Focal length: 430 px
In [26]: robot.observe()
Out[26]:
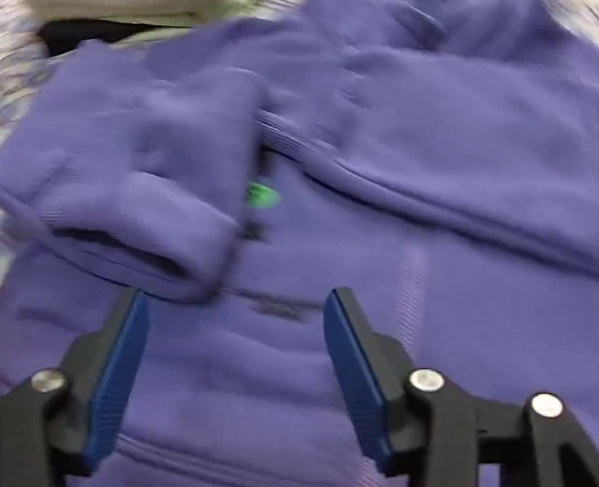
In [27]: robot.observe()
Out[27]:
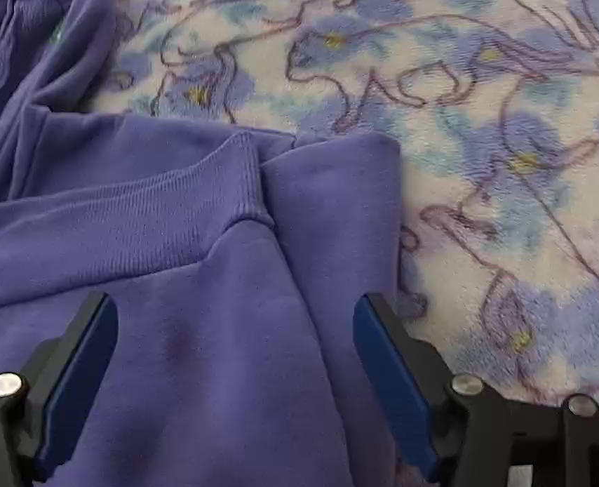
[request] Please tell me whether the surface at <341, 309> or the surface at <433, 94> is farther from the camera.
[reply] It's the surface at <433, 94>.
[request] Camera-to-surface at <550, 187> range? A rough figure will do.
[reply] Somewhere near 18 cm.
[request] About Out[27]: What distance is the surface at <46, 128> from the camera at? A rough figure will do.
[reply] Somewhere near 22 cm.
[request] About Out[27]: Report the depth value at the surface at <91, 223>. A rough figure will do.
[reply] The camera is 18 cm from the surface at <91, 223>.
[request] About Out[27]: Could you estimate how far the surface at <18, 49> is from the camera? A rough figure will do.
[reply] The camera is 28 cm from the surface at <18, 49>.
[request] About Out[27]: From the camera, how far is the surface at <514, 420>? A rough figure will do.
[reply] It's 8 cm away.
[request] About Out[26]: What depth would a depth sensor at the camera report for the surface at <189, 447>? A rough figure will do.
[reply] It's roughly 17 cm from the lens.
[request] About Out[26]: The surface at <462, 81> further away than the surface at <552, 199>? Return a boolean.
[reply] true
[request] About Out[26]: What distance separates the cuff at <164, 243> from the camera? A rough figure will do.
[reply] Depth: 20 cm.
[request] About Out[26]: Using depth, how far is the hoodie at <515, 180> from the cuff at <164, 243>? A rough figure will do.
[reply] Best guess: 20 cm.
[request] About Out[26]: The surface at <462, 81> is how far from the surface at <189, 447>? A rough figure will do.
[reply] My estimate is 27 cm.
